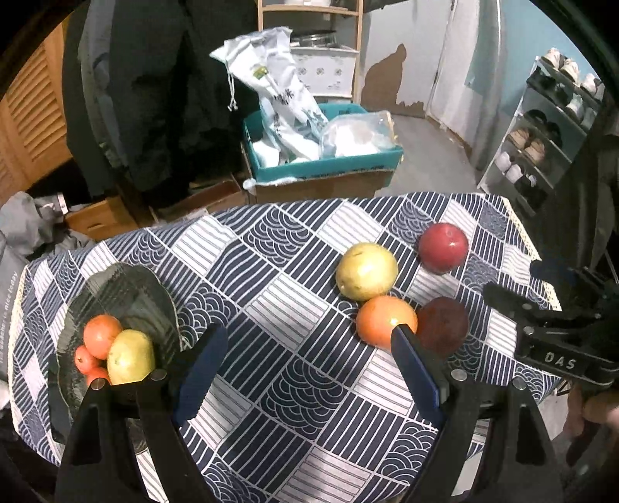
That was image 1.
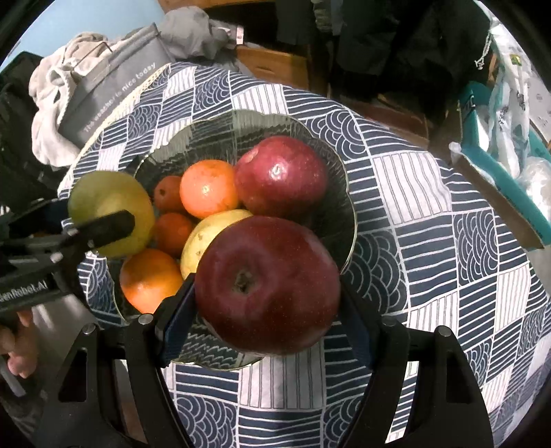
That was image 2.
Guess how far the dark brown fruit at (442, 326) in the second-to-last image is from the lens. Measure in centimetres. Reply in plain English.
I'd estimate 21.6 centimeters.
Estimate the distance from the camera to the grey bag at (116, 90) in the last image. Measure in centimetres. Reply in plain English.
The camera is 32.1 centimeters from the grey bag at (116, 90) in the last image.
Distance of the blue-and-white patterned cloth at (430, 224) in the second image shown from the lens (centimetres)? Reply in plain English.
The camera is 14.9 centimeters from the blue-and-white patterned cloth at (430, 224) in the second image shown.
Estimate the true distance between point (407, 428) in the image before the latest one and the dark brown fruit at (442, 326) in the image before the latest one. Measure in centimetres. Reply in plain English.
Roughly 11.9 centimeters.
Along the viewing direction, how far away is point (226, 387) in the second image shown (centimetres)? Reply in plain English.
14.5 centimeters.
